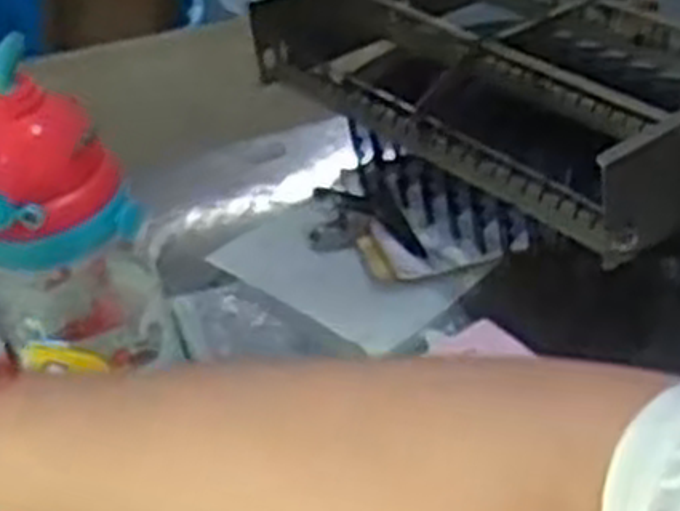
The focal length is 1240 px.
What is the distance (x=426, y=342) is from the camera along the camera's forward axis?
679 millimetres

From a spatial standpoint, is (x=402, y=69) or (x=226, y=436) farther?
(x=402, y=69)

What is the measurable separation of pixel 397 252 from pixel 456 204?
2.22 inches

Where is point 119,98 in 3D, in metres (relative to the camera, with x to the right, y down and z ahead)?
(-0.272, -0.195, 1.575)

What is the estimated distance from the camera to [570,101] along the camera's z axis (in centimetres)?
71.7

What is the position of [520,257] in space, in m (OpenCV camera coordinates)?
(0.105, 0.001, 0.717)

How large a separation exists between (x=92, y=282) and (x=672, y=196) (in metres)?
0.30

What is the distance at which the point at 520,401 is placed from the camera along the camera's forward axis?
1.189 feet

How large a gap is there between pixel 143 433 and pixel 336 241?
1.196 ft

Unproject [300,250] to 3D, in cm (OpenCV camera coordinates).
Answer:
(-2.4, -0.3, 76.8)

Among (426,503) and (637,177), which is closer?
(426,503)

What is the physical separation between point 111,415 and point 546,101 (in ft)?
1.27

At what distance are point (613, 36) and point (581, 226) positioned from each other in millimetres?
217

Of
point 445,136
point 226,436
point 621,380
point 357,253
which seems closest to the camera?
point 621,380

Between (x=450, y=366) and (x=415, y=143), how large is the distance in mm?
324

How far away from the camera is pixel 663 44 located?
2.491 ft

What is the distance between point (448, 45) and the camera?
789 millimetres

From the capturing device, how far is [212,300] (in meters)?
0.74

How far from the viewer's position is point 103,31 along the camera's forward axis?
8.933 ft

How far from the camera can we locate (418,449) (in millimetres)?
371

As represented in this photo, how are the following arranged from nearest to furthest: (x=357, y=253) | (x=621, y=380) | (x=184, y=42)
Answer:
1. (x=621, y=380)
2. (x=357, y=253)
3. (x=184, y=42)

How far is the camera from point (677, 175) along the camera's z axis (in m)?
0.59

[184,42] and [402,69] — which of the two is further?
[184,42]
